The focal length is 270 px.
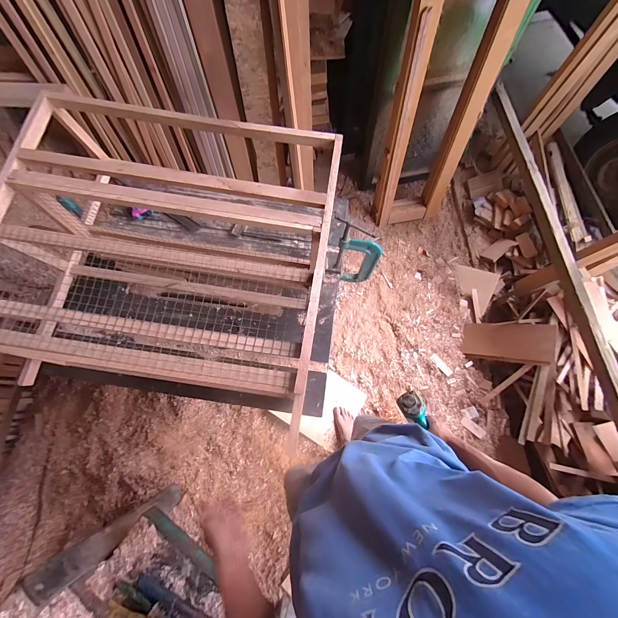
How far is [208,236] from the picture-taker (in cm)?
86.1

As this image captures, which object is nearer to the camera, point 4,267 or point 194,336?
point 194,336

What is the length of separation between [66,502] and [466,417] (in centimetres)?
189.0

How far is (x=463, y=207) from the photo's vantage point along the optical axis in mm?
1806

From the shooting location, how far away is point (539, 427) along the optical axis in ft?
3.843

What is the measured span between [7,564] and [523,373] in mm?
2368

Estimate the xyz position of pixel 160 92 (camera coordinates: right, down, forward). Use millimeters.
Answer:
(-653, -948, 1187)

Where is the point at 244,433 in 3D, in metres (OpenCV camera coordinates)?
(-0.303, 0.581, 1.261)

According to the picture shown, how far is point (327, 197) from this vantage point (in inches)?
21.38

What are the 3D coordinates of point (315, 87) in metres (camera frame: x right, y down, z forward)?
(0.038, -1.197, 1.460)

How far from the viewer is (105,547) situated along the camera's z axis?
28.86 inches

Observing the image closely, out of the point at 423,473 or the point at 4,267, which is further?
the point at 4,267

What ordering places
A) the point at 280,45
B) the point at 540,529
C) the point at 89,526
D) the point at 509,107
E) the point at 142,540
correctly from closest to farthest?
the point at 540,529, the point at 142,540, the point at 280,45, the point at 89,526, the point at 509,107

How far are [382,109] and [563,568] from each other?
174.8cm

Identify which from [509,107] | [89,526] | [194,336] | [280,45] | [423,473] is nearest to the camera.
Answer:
[423,473]

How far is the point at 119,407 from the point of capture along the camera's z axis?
1.296 m

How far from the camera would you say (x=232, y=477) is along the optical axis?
1.178 metres

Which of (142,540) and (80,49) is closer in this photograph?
(142,540)

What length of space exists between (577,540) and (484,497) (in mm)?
97

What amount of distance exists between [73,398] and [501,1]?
2501 mm

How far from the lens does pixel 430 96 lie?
1476mm

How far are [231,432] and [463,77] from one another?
2046 millimetres

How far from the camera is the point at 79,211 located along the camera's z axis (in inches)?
30.63
